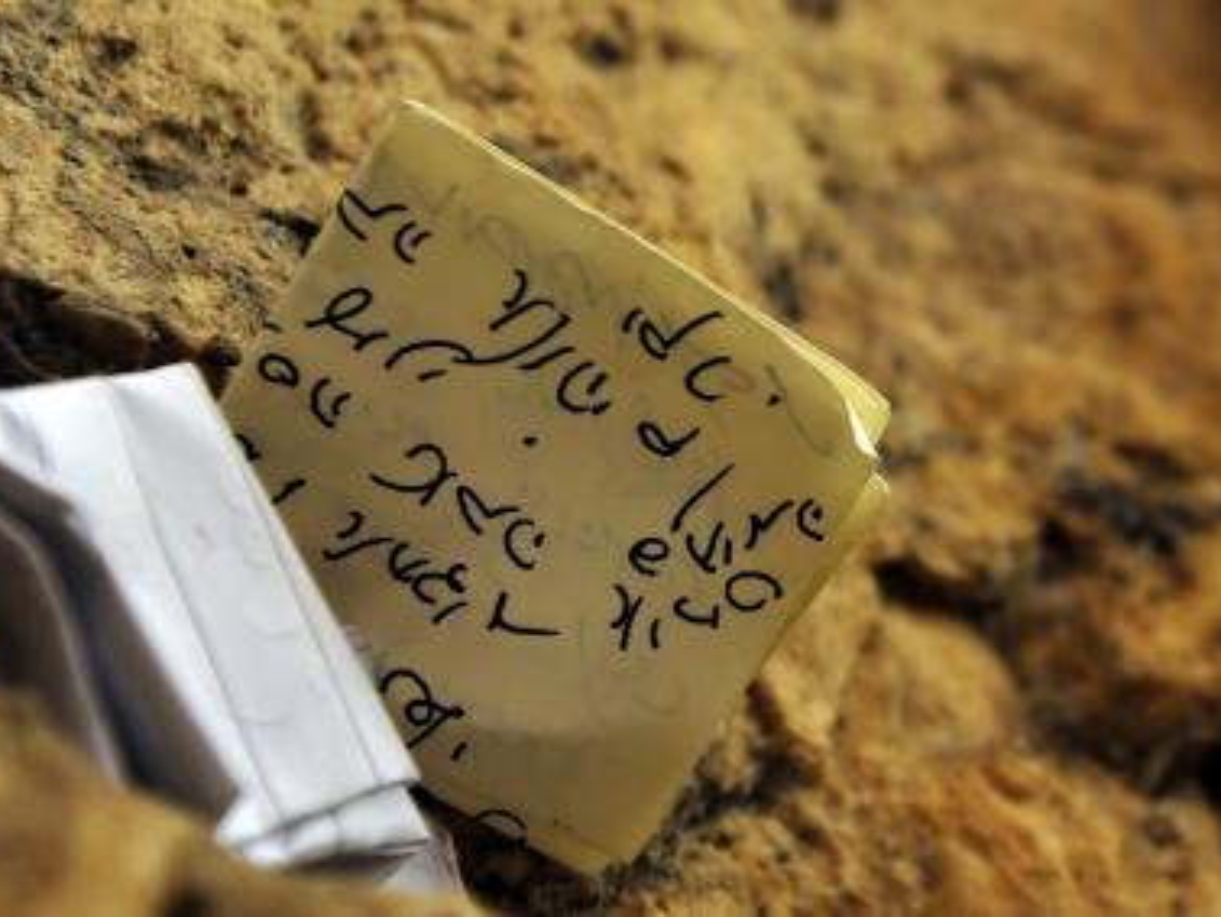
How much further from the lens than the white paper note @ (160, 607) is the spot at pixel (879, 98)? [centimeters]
about 16.9 centimetres

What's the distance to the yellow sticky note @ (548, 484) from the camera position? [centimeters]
about 41.6 centimetres

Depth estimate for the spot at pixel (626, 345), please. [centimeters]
about 41.3 centimetres

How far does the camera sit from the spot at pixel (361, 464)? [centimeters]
about 41.4 centimetres

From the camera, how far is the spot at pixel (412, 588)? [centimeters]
about 41.6 centimetres

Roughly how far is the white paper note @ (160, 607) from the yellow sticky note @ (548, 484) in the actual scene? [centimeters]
about 4.3 centimetres

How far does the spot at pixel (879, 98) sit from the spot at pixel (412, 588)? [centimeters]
about 15.4 centimetres

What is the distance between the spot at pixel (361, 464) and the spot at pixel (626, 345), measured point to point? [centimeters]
about 2.6 centimetres

